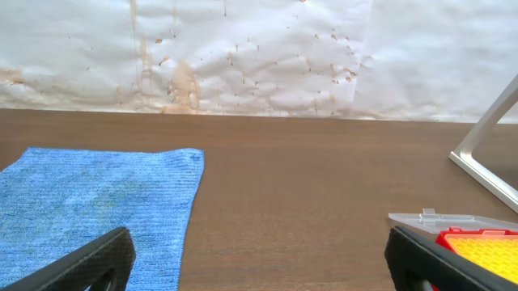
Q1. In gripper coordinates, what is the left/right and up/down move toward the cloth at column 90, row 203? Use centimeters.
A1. Left by 23.0 cm and down by 14.8 cm

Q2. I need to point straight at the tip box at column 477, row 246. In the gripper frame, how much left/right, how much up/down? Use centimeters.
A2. Right by 20.5 cm and down by 11.9 cm

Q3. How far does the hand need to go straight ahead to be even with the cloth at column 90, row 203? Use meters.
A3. Approximately 0.191 m

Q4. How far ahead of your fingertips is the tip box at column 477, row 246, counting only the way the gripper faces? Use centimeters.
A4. Approximately 12.0 cm

